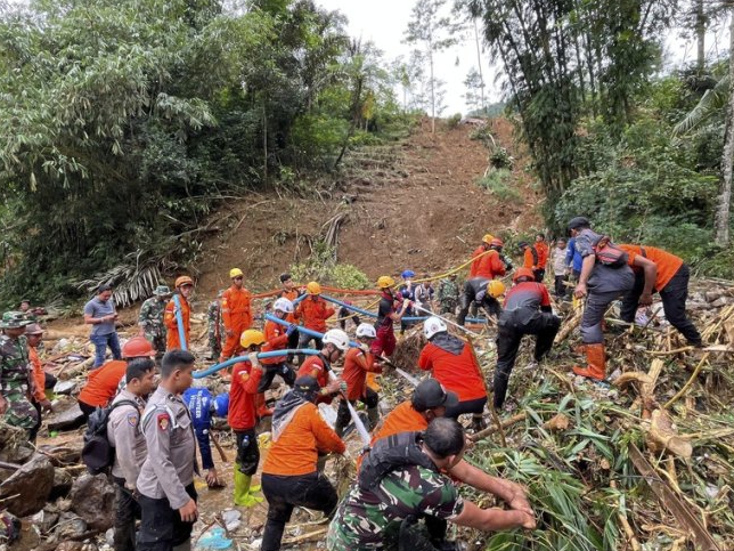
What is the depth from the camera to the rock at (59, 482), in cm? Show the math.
Opposite edges: (63, 468), (54, 500)
Physical size across the view ≈ 31.0 cm
Apparent size = √((63 − 54)² + (500 − 468)²) = 33 px
Focal length ≈ 440 px
Depth = focal length × physical size / apparent size = 440 × 31.0 / 33 = 413.3 cm
